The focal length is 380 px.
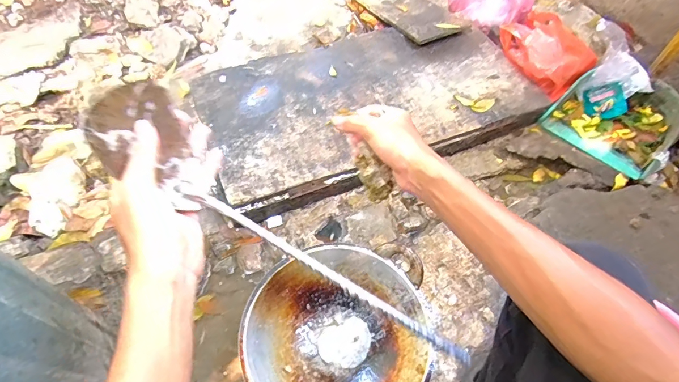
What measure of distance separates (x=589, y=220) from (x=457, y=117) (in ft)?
1.28

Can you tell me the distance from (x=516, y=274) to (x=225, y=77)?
931mm

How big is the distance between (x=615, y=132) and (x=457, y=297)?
2.070 ft

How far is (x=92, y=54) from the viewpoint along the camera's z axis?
118.6 centimetres

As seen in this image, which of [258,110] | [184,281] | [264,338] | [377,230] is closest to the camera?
[184,281]

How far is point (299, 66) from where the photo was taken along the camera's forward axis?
42.81 inches

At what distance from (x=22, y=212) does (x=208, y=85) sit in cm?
54.6

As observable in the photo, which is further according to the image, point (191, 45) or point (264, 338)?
point (191, 45)

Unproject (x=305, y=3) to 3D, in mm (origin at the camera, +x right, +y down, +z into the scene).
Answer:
(-119, -663, 1349)

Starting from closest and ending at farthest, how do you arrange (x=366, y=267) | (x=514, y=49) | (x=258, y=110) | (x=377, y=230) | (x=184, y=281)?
(x=184, y=281)
(x=366, y=267)
(x=377, y=230)
(x=258, y=110)
(x=514, y=49)

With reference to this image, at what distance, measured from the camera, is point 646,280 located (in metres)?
0.82

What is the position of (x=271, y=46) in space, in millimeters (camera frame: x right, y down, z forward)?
(-219, -467, 1238)

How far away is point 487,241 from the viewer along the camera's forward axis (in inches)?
13.69

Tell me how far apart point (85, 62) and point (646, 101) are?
5.289 ft

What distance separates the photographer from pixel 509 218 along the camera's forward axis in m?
0.34

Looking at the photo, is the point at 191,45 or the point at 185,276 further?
the point at 191,45

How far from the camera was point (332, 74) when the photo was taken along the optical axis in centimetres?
107.3

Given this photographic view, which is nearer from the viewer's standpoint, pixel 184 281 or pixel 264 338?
pixel 184 281

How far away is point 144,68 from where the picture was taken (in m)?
1.18

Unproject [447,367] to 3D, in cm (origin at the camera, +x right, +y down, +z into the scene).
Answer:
(20.5, 33.5, 72.7)

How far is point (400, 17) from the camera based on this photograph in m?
1.19

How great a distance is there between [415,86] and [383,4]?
0.41 m

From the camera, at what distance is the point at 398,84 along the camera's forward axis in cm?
105.0
